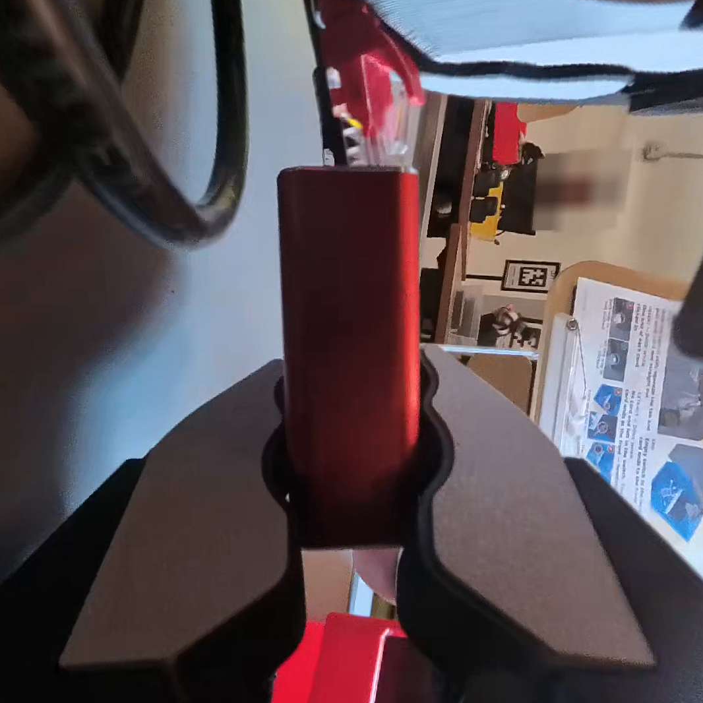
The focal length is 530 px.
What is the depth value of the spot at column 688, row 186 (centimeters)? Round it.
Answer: ~456 cm
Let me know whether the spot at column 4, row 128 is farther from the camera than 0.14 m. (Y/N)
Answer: N
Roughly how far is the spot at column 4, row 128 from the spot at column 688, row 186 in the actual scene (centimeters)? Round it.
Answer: ~550 cm
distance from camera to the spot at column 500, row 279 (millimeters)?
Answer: ~3128 mm
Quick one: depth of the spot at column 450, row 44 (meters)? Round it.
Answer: ~0.10 m
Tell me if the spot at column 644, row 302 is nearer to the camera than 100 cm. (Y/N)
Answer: Y
